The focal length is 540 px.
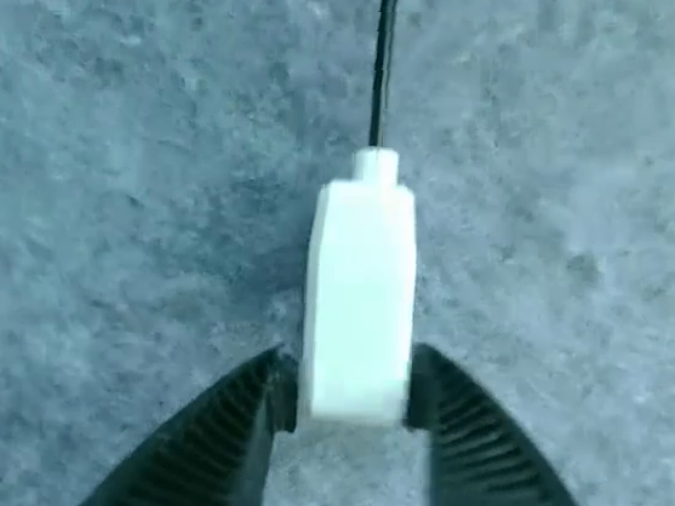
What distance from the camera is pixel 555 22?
13.3cm

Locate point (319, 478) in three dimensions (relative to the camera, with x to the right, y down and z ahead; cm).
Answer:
(-0.4, 5.5, 13.1)

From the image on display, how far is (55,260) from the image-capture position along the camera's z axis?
12.0cm

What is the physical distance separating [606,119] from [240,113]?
0.290 ft

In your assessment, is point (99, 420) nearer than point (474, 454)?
No

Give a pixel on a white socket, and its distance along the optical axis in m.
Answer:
[360,288], 0.104 m

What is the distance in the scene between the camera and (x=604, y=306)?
138 mm

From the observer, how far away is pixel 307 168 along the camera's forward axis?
126 mm

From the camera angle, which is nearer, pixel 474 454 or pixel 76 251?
pixel 474 454

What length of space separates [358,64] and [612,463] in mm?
119

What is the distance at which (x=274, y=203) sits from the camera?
0.413 ft

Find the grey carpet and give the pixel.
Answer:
(84, 155)

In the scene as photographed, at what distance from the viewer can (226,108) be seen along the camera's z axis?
4.85 inches

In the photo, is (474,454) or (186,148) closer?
(474,454)

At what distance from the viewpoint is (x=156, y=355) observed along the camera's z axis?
0.408 feet

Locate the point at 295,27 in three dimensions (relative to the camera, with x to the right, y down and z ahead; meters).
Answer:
(-0.010, -0.051, 0.125)

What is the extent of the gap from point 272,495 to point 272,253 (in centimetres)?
5.8

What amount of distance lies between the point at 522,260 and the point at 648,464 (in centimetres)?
6.5

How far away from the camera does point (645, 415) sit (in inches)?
5.58
